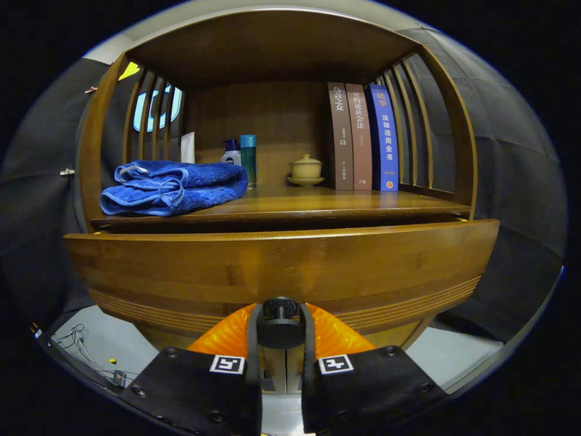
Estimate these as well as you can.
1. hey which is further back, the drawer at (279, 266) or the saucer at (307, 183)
The saucer, by depth.
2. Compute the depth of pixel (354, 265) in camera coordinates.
14.3 cm, roughly.
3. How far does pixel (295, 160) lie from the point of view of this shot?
Its depth is about 49.9 cm.
